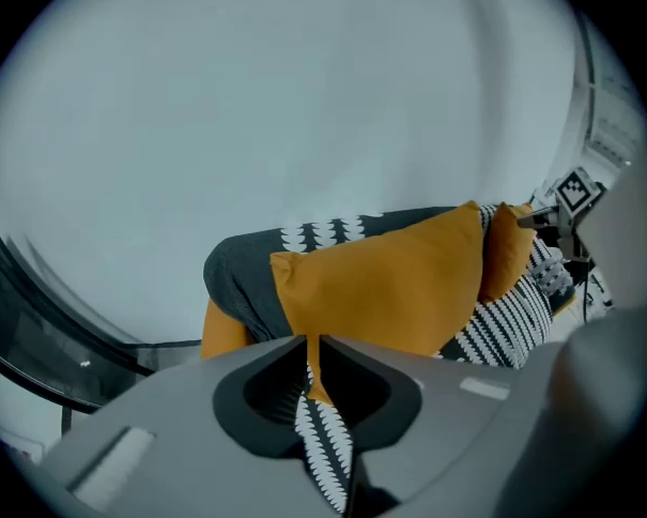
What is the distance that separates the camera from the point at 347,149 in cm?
24.6

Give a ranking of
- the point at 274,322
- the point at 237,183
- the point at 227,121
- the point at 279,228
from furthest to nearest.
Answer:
the point at 274,322
the point at 279,228
the point at 237,183
the point at 227,121

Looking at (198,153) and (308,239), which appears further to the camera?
(308,239)

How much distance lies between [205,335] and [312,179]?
1.203ft

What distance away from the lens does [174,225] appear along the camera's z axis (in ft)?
0.778

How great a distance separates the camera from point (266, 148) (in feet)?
0.696

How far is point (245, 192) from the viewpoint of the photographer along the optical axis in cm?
24.8

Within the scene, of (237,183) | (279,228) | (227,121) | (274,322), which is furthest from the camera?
(274,322)

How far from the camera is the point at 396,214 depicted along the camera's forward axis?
0.356m

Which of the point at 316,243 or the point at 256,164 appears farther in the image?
the point at 316,243

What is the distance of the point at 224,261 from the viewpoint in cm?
27.9

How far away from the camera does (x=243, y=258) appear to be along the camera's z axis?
11.18 inches

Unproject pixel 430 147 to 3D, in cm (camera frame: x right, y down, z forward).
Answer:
(22.9, -23.8, 27.0)

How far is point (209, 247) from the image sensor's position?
0.289 m

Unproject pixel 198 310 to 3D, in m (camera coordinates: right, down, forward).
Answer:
(-0.349, 0.145, 0.371)

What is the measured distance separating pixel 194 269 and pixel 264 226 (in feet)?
0.647

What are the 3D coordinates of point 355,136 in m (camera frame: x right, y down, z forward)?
(0.055, -0.206, 0.233)

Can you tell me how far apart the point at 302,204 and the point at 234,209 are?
12.4 centimetres

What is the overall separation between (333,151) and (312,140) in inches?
1.54

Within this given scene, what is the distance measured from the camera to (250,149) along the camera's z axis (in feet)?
0.675

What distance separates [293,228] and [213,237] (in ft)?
0.530

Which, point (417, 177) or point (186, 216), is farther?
point (417, 177)

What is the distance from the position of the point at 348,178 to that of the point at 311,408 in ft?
1.682
